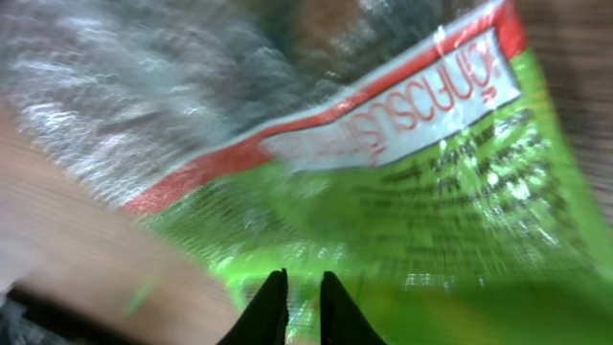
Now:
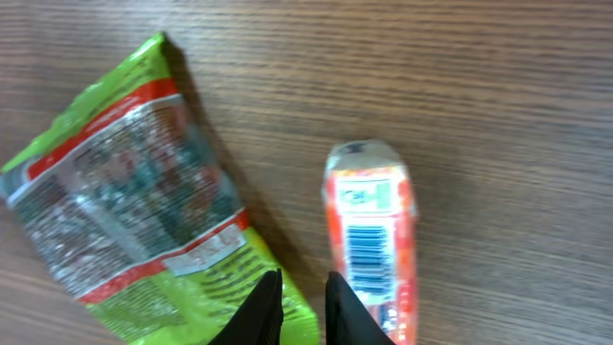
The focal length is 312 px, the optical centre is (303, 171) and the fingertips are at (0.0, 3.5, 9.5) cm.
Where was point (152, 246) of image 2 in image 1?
[239, 108]
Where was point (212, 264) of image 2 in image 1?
[408, 151]
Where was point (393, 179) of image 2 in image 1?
out of view
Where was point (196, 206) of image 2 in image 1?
out of view
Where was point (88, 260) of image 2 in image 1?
[116, 143]
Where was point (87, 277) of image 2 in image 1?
[124, 173]
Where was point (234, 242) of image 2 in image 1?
[480, 94]
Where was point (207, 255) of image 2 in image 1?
[395, 129]
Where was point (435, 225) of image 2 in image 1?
out of view
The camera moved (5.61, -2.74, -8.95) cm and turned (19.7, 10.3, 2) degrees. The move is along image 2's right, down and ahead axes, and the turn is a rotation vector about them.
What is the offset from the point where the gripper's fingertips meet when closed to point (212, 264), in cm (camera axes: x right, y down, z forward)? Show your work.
Match in image 1: (408, 151)
Lens distortion: small
Corrected for the turn = (408, 151) rotated by (-19.7, -10.3, -2) degrees = (352, 257)
Parallax in x = 352 - 212 = 140 px
Pixels from centre = 352 - 303 = 49 px
Depth = (focal length · move right - pixels from centre · move ahead) / parallax = (312 · 5.61 - 49 · (-8.95)) / 140 = (1750.32 - (-438.55)) / 140 = 2188.87 / 140 = 15.6 cm
Right of the camera = (x - centre x) · depth / focal length = (212 - 303) · 15.6 / 312 = -4.5 cm
Down from the camera = (y - centre y) · depth / focal length = (264 - 171) · 15.6 / 312 = 4.6 cm
From the fingertips = (right, down, depth) - fingertips = (-4.5, 4.6, 15.6) - (0.0, 3.5, 9.5) = (-4.5, 1.1, 6.1) cm
Between the fingers? no
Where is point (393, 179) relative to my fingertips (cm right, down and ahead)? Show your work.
Match in image 1: out of view, so can't triangulate
Depth by eye ≈ 9.1 cm
Right of the camera = (x - centre x) · depth / focal length = (393 - 303) · 9.1 / 312 = 2.6 cm
Down from the camera = (y - centre y) · depth / focal length = (179 - 171) · 9.1 / 312 = 0.2 cm
From the fingertips = (right, down, depth) - fingertips = (2.6, 0.2, 9.1) - (0.0, 3.5, 9.5) = (2.6, -3.3, -0.4) cm
Between the fingers? no
